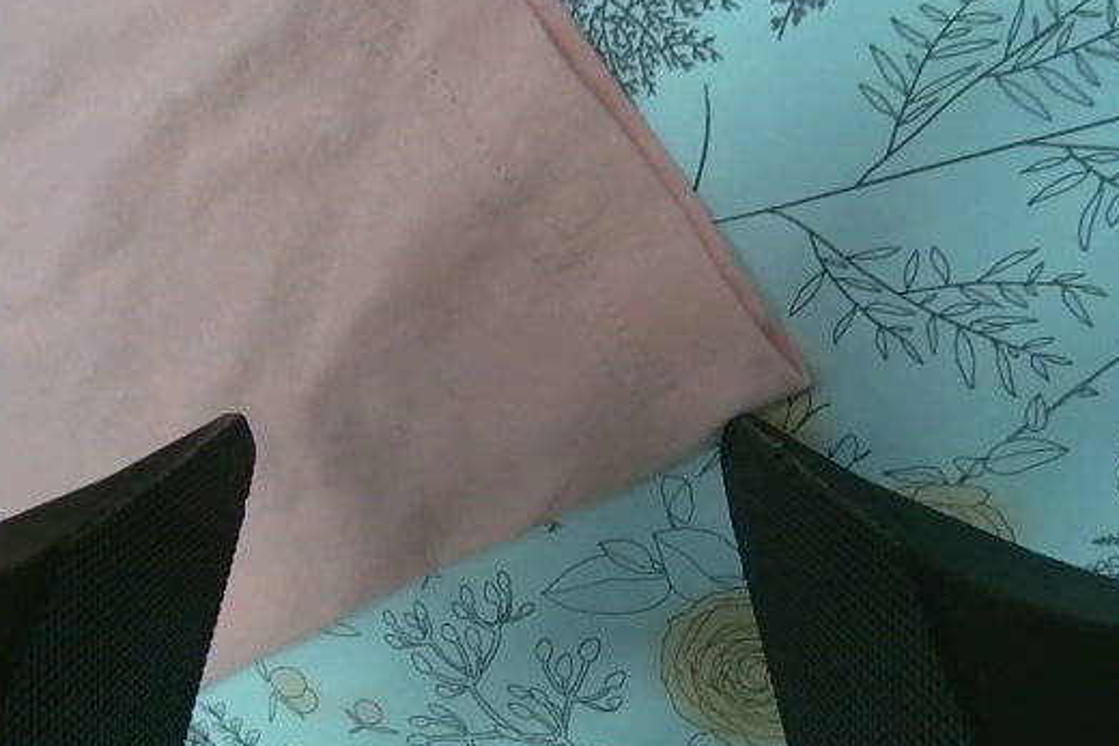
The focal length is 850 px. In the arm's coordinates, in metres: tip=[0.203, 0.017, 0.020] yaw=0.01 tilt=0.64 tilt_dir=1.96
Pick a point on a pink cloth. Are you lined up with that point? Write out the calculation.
Pink cloth: pixel (207, 115)
Going straight down, the gripper lands at: (506, 407)
Gap right in the image ≈ -0.059 m
Gap up in the image ≈ 0.054 m
Image right, in the arm's axes = (cos(yaw), sin(yaw)) = (cos(0.01), sin(0.01)) = (1.000, 0.010)
Image up, in the arm's axes = (-sin(yaw), cos(yaw)) = (-0.010, 1.000)
Move = gap right * image right + gap up * image up = -0.059 * (1.000, 0.010) + 0.054 * (-0.010, 1.000) = (-0.060, 0.053) m
Target = tip + move = (0.203, 0.017) + (-0.060, 0.053) = (0.143, 0.070) m
Distance to move = sqrt((-0.060)^2 + 0.053^2) = 0.080 m
Lined up (within 0.02 m)? 0.080 >= 0.02, so no
